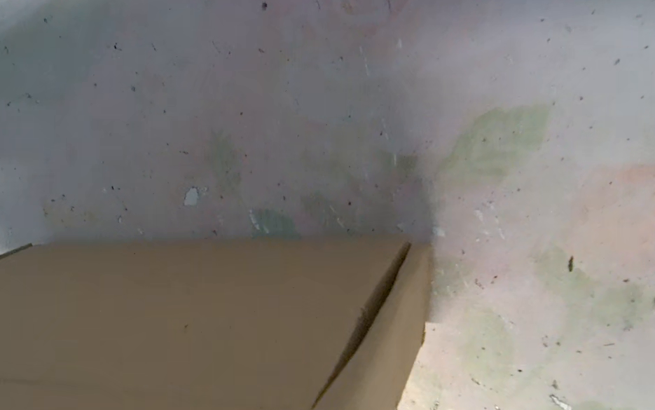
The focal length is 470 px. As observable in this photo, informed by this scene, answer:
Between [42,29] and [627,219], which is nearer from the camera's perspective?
[627,219]

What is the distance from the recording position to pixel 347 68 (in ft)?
0.880

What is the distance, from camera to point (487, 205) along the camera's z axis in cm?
25.2

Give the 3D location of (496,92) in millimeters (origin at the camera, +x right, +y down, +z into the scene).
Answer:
(75, -45, 250)

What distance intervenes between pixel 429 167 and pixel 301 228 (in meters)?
0.073

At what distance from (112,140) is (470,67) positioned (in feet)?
0.711

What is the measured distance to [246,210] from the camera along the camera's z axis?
0.287 metres

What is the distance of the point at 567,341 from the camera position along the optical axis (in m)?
0.244

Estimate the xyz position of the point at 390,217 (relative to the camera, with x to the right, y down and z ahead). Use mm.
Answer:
(32, 8, 265)

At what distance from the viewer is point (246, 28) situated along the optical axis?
0.282 meters

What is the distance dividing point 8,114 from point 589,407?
40.7cm

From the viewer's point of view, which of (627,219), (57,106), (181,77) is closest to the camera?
(627,219)

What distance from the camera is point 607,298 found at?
24.0 centimetres

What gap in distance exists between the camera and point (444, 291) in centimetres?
25.8

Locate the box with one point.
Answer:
(107,364)

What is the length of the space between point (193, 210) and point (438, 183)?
144 millimetres

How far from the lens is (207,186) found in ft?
0.963

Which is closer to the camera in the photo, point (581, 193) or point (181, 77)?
point (581, 193)
